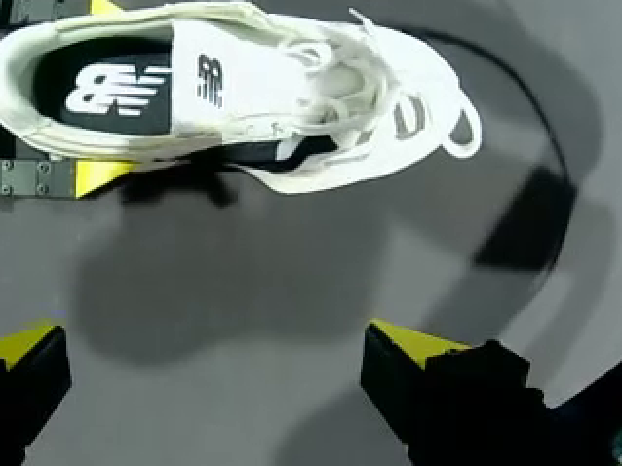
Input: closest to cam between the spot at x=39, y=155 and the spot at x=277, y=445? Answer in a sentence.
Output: It's the spot at x=39, y=155.
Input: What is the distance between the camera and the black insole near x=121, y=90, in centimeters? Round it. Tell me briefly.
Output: Looks like 20 cm.
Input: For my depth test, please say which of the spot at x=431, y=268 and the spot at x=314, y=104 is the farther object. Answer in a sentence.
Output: I'd go with the spot at x=431, y=268.
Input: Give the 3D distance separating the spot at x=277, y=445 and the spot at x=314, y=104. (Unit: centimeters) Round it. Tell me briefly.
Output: Around 29 cm, point to point.
